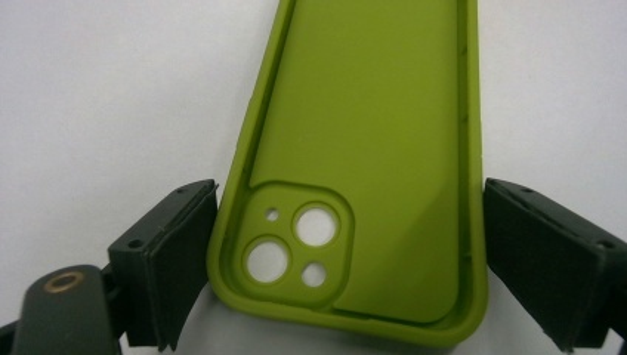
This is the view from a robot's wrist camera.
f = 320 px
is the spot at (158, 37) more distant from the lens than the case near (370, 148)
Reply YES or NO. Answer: YES
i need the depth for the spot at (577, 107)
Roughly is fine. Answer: 118 mm
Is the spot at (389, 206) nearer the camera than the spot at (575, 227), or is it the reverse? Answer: the spot at (575, 227)
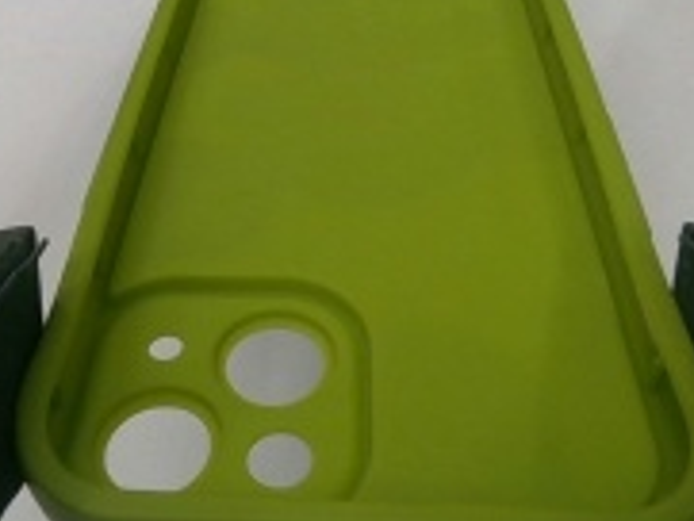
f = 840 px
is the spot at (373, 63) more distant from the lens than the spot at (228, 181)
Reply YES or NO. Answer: YES
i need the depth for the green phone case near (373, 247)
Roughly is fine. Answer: 106 mm
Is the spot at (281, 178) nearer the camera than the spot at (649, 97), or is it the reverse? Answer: the spot at (281, 178)
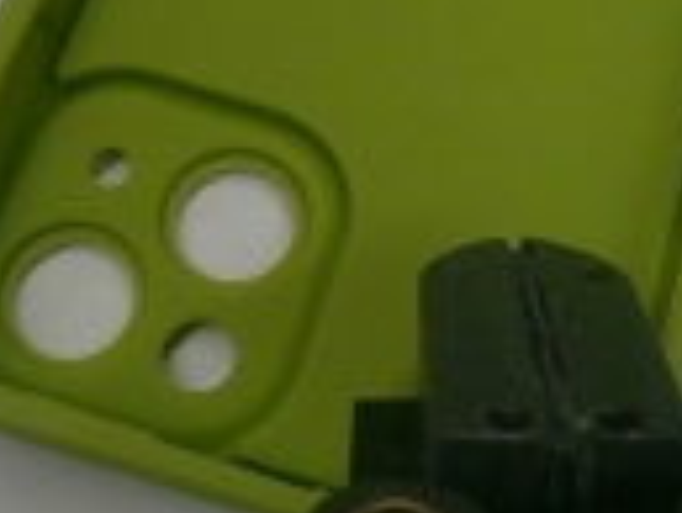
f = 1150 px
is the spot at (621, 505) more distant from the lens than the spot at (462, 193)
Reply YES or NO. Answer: NO
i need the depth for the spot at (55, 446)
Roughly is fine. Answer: 111 mm
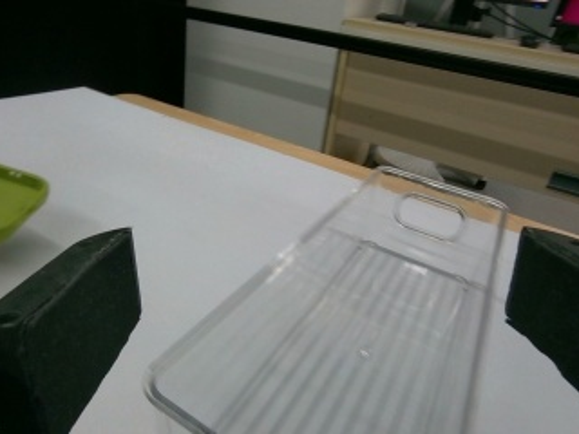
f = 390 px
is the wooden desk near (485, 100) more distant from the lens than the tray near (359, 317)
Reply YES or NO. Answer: YES
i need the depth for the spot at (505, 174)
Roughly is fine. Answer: 1346 mm
